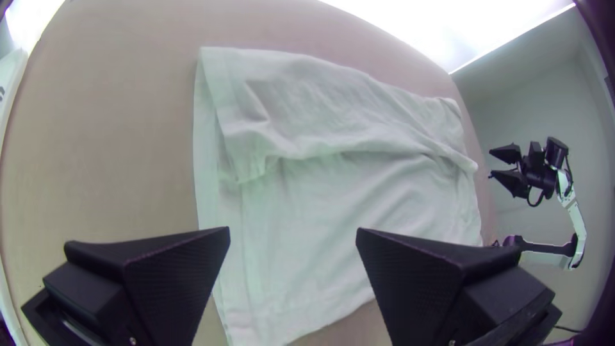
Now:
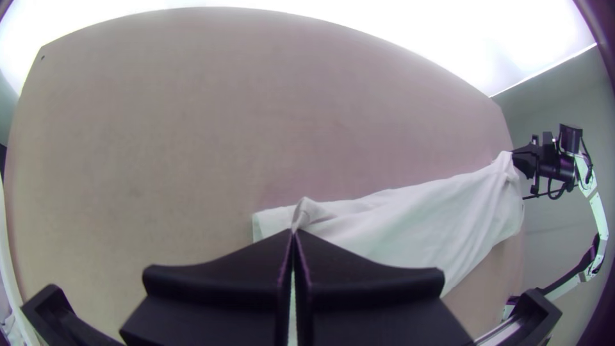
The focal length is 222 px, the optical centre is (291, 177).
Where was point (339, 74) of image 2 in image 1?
[268, 9]
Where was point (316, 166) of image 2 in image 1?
[243, 43]
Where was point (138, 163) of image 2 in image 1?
[134, 35]
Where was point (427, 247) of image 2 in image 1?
[344, 109]
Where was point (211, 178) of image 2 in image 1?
[176, 41]
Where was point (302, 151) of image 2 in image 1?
[234, 35]
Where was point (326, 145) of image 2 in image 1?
[252, 35]
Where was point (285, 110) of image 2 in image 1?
[227, 18]
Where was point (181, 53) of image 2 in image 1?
out of view
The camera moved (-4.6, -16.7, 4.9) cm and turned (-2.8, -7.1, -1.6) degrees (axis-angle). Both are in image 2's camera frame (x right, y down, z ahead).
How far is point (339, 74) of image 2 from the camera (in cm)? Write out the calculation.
Same point in image 1: (268, 9)
Lens distortion: too large to triangulate
Depth ≈ 20.9 cm
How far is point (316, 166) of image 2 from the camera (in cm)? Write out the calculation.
Same point in image 1: (243, 43)
Lens distortion: too large to triangulate
Depth ≈ 17.8 cm
